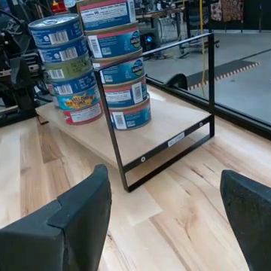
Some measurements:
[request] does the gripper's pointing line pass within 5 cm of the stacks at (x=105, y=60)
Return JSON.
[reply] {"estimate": false}
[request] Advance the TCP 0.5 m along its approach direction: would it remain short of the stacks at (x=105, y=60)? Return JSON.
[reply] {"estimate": false}
